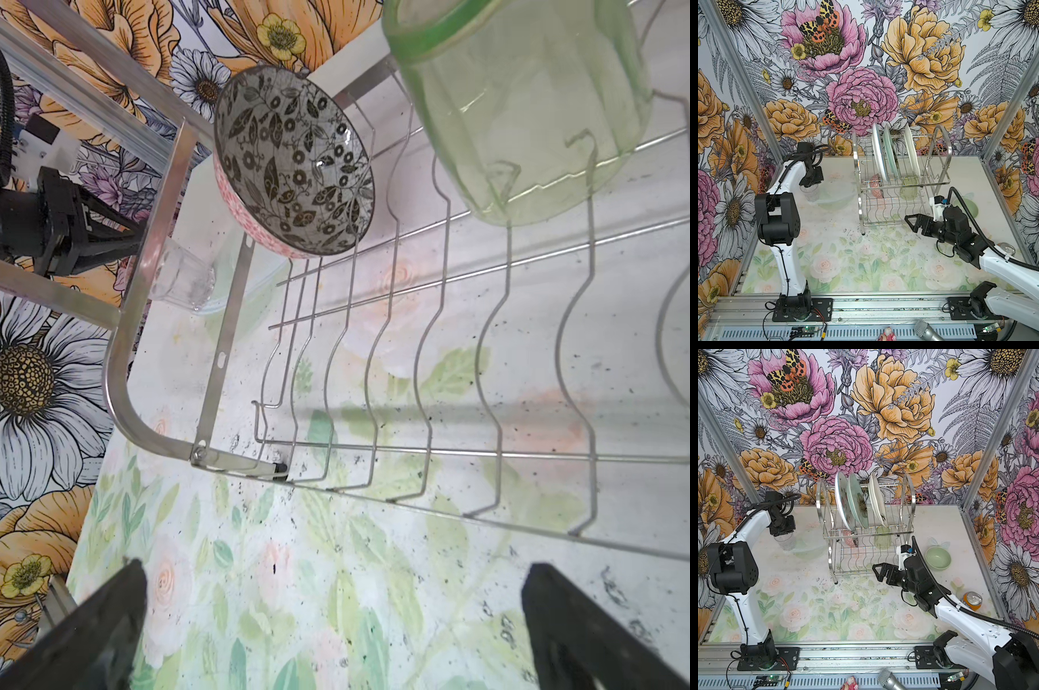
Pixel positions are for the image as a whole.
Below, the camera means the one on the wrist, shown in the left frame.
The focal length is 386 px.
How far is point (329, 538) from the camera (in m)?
0.28
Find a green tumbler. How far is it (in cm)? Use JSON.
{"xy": [522, 101], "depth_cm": 13.5}
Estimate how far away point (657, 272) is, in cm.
18.7
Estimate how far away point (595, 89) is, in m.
0.14
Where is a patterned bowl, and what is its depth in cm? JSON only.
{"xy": [293, 161], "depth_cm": 29.5}
